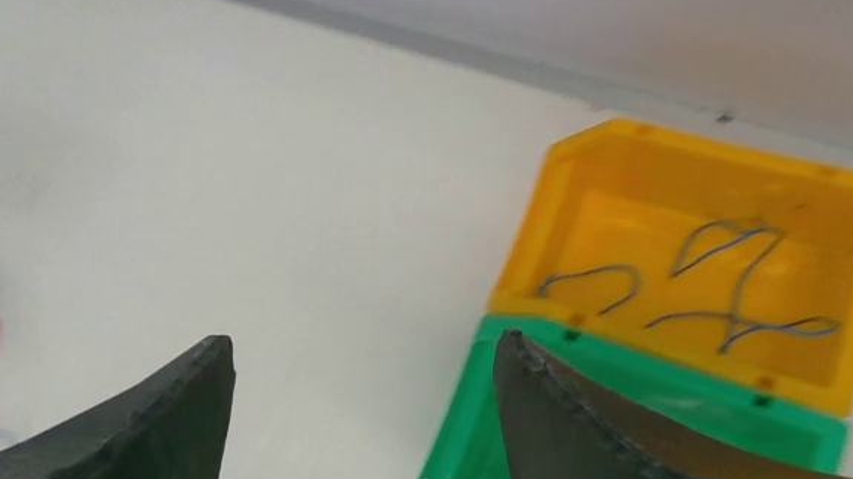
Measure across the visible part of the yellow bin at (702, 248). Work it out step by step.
True span ~ 12.1 cm
Edge pixels: (670, 358), (726, 144)
Span in the image = sqrt((726 - 670)**2 + (358 - 144)**2) = 221 px
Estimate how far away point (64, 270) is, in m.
0.540
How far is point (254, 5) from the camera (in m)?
0.575
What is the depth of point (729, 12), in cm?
34.6
